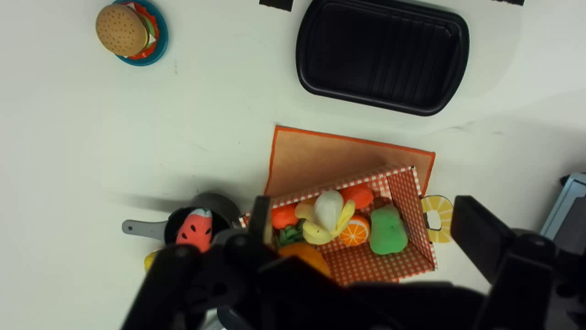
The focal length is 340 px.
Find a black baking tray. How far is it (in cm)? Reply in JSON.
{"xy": [381, 56], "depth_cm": 52.4}
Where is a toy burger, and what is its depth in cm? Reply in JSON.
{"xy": [131, 26], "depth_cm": 46.4}
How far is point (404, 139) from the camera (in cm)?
57.2
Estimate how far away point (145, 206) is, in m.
0.61
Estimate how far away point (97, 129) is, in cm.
56.9
